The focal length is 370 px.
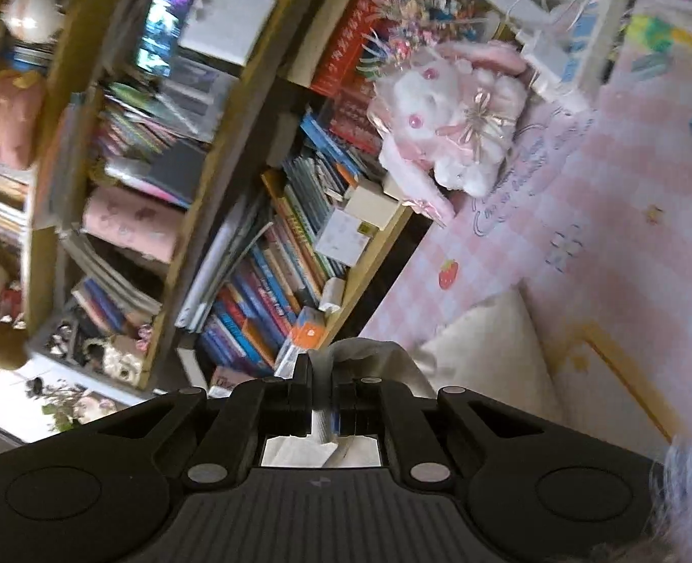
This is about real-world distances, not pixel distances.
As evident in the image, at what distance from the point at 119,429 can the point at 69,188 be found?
0.57m

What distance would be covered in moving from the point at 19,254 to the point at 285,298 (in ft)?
1.96

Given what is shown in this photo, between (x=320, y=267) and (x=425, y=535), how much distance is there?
0.62m

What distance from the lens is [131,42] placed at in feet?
1.25

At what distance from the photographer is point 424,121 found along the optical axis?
0.39m

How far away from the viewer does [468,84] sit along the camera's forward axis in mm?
369

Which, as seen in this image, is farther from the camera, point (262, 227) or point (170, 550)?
point (262, 227)

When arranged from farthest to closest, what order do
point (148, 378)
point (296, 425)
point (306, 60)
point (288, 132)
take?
point (148, 378)
point (288, 132)
point (306, 60)
point (296, 425)

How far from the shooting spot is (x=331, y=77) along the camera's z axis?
0.49 m

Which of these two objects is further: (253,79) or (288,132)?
(288,132)

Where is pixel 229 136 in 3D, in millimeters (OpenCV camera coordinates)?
(-156, -197, 473)

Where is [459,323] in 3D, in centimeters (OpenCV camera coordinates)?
(11.7, 4.3, 37.6)

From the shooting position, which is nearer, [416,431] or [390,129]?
[416,431]

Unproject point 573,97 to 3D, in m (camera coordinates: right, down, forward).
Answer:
(0.226, -0.176, 0.290)

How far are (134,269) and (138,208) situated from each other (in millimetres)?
114

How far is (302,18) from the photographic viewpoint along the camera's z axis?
1.423 feet

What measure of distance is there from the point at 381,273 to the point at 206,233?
288 millimetres

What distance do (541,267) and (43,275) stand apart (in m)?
0.82

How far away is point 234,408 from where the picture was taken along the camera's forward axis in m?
0.08

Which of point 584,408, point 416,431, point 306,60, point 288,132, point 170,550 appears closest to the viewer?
point 170,550

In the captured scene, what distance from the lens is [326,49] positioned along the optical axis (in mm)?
472

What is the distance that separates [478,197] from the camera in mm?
441

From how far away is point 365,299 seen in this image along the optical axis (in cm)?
64.5
